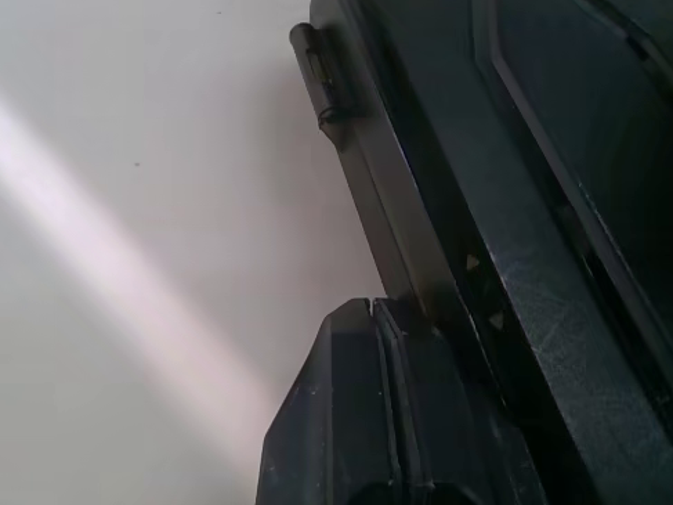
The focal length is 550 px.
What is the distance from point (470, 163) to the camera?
0.083m

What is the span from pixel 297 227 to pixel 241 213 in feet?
0.041

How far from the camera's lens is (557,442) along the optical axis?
6.5cm

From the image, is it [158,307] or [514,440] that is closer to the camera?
[514,440]

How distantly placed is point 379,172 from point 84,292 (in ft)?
0.199

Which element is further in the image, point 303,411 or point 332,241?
point 332,241

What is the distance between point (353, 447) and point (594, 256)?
0.044m

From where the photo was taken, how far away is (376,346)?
7.5 cm

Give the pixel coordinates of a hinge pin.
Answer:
[321,72]

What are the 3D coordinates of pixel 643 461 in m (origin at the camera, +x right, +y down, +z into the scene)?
(0.036, 0.025, 0.063)

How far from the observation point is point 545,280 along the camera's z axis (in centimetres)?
7.4

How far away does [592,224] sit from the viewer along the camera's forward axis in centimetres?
7.9

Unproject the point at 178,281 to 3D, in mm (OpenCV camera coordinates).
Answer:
(-31, 6, 107)

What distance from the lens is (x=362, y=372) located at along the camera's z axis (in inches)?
2.72

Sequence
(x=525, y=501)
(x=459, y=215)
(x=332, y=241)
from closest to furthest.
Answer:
(x=525, y=501)
(x=459, y=215)
(x=332, y=241)

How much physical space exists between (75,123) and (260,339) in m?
0.068

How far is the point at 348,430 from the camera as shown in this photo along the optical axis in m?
0.060

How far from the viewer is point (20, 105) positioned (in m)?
0.125
